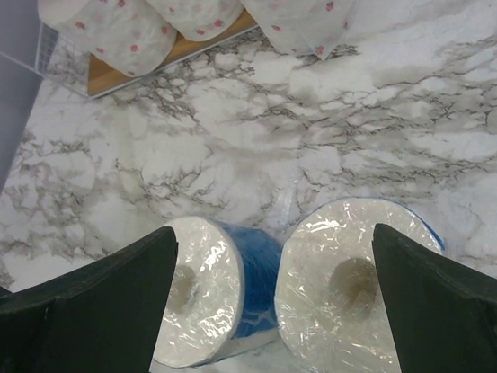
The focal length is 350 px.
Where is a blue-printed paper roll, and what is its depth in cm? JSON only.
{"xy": [219, 316], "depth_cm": 24.1}
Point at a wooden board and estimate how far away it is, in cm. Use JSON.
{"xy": [106, 78], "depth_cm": 50.6}
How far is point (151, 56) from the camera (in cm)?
44.5
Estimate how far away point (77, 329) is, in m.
0.08
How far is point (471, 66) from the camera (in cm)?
31.1
